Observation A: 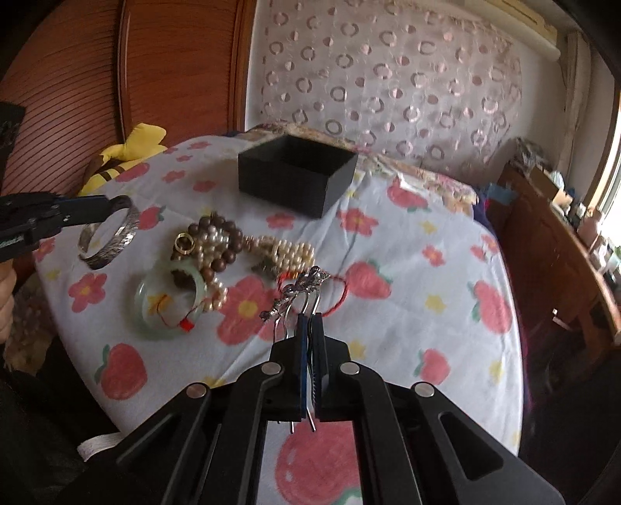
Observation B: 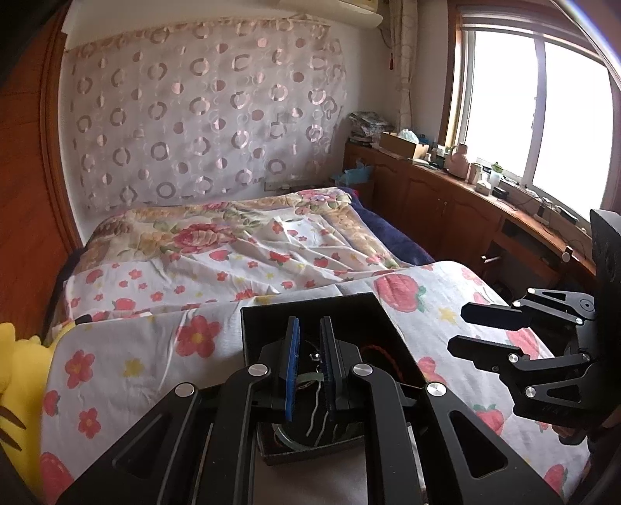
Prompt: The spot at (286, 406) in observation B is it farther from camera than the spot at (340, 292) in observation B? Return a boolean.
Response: False

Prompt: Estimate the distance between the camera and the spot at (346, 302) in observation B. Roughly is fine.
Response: 22 cm

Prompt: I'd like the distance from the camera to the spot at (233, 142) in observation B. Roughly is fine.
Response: 161 cm

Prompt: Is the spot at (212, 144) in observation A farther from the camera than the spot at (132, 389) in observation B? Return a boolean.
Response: True

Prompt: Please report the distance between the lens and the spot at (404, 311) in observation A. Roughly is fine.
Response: 21 cm

